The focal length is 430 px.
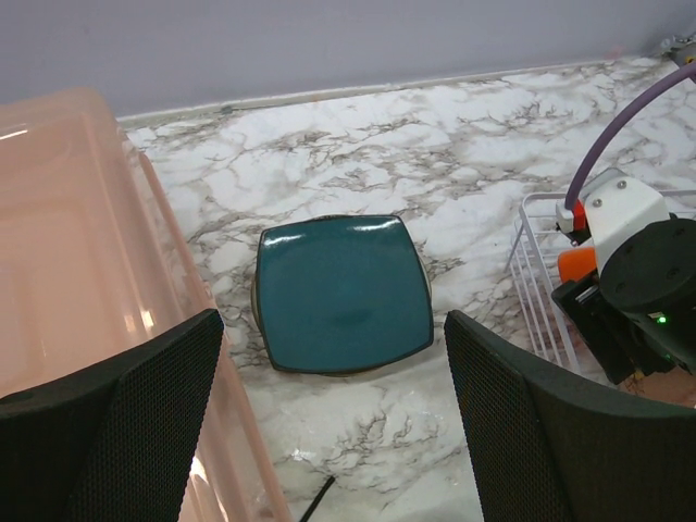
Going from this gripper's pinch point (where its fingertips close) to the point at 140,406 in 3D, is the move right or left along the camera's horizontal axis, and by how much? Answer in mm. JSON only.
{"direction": "left", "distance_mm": 40}

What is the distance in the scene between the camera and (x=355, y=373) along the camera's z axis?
0.433 m

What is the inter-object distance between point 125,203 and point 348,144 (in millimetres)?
383

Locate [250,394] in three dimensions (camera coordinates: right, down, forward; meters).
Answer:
(-0.106, 0.135, 0.447)

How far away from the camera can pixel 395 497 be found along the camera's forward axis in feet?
1.344

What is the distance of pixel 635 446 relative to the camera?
5.1cm

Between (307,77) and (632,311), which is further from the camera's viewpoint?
(307,77)

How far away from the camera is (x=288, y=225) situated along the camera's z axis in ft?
1.649

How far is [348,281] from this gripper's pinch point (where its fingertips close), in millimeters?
334

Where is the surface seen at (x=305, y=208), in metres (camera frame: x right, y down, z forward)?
(-0.061, -0.077, 0.568)

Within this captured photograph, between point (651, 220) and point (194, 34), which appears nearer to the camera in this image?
point (651, 220)

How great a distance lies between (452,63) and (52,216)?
25.09 inches

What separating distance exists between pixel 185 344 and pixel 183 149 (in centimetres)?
55.8

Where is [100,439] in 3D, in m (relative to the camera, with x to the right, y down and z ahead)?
(-0.047, 0.033, 0.080)

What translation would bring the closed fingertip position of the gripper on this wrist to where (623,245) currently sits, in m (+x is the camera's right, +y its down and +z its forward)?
(0.166, -0.031, 0.097)

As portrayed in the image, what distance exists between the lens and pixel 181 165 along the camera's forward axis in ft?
1.941

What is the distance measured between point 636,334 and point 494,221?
287mm

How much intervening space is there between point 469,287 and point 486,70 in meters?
0.426

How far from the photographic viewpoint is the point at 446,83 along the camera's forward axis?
0.710 meters

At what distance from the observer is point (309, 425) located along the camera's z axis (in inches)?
17.17

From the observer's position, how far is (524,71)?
73.9cm

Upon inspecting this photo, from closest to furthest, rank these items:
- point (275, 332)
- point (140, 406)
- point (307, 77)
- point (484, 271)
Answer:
point (140, 406) → point (275, 332) → point (484, 271) → point (307, 77)

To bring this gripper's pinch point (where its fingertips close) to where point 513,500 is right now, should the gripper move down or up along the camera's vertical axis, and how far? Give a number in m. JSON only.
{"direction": "down", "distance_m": 0.031}

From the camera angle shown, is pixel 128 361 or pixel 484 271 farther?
pixel 484 271

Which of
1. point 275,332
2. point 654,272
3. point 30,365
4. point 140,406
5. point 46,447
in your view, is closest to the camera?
point 46,447

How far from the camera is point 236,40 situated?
586 mm

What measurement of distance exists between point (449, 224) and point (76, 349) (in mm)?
446
